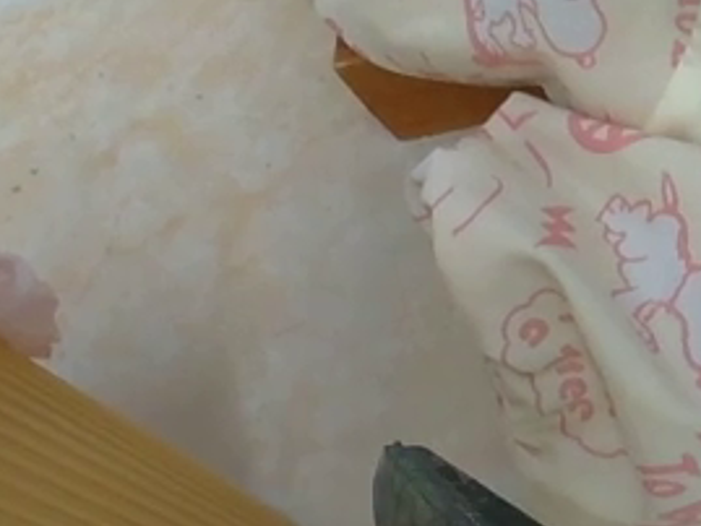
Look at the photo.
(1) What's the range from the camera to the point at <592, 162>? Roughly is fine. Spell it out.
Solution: thirty centimetres
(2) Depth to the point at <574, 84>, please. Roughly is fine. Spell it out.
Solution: thirty centimetres
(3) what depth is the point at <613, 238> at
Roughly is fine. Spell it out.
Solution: twenty-nine centimetres
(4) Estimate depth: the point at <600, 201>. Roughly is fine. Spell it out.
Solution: thirty centimetres
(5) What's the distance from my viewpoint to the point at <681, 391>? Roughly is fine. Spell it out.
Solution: twenty-six centimetres
